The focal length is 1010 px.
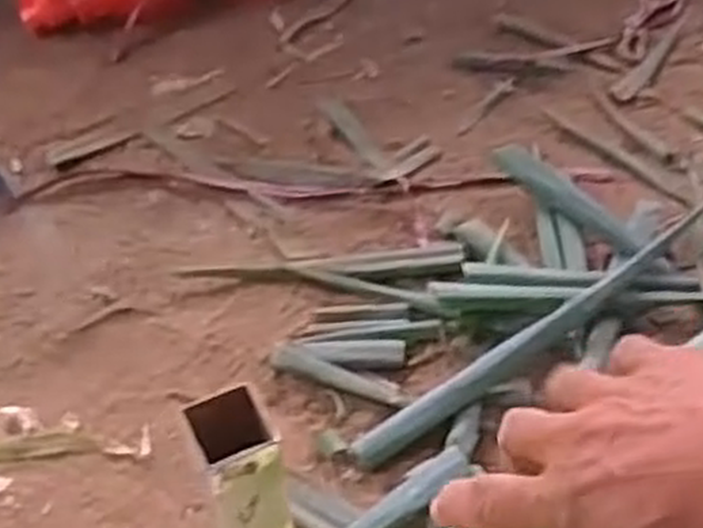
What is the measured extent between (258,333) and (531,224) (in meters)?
0.266

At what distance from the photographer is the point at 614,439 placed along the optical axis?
1.115 feet

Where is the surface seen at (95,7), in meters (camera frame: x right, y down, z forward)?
(-0.274, -0.273, 1.087)

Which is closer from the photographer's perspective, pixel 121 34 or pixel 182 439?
pixel 182 439

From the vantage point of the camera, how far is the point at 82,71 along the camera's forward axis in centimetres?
104.0

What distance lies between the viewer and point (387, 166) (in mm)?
965

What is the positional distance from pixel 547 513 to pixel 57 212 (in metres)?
0.681

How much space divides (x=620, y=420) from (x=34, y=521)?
524mm

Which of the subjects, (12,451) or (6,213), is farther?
(6,213)

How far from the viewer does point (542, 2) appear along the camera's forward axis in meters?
1.121

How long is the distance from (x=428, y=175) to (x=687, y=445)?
2.153 feet

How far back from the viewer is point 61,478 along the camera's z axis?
29.73 inches

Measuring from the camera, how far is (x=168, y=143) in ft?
3.221

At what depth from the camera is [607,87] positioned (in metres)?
1.033

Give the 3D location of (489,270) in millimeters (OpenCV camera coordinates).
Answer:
(114, 6, 849)

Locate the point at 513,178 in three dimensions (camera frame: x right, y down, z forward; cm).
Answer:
(14.6, -7.7, 93.2)

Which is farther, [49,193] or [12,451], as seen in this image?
[49,193]

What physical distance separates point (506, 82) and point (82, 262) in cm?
45.8

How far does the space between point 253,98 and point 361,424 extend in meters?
0.389

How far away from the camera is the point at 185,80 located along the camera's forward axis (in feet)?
3.398

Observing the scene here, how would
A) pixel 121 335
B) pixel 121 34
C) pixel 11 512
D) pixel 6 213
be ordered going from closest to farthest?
pixel 11 512
pixel 121 335
pixel 6 213
pixel 121 34

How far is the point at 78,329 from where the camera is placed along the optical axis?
842mm

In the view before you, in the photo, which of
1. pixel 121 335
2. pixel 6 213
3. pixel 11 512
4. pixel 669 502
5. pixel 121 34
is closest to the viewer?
pixel 669 502
